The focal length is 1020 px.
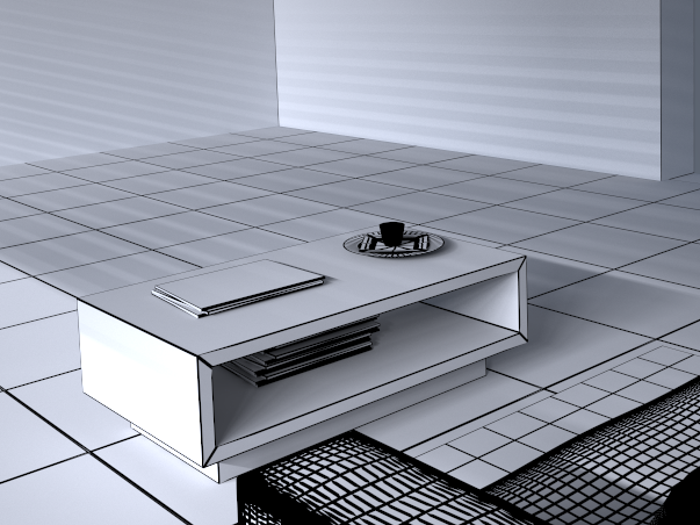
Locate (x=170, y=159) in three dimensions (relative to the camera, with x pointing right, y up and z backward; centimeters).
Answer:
(-133, 75, -754)

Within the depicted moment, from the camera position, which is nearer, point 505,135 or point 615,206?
point 615,206

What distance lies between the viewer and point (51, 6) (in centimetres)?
749

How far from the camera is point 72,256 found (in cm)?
498

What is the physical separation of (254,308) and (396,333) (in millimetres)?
637

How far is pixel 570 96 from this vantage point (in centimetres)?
652

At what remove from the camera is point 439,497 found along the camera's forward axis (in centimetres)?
149

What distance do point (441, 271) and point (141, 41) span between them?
219 inches

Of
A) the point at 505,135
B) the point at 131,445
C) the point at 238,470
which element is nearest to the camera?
the point at 238,470

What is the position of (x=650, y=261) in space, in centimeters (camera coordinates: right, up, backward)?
(131, 1, -451)

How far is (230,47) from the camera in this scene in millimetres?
8561

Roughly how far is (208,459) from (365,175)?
13.8 feet

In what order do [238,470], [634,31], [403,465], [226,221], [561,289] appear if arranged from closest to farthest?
[403,465], [238,470], [561,289], [226,221], [634,31]

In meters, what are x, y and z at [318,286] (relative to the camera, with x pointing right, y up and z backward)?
(-0.09, -0.07, -3.01)

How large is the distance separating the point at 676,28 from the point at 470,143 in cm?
178

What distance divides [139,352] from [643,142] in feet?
14.0

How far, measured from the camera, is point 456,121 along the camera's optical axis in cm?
735

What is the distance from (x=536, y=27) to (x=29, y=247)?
3499 millimetres

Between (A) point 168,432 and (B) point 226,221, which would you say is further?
(B) point 226,221

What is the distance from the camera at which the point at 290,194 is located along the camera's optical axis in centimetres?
617

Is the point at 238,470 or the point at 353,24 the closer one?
the point at 238,470

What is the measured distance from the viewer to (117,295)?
300 centimetres

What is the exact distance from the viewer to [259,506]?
154 cm
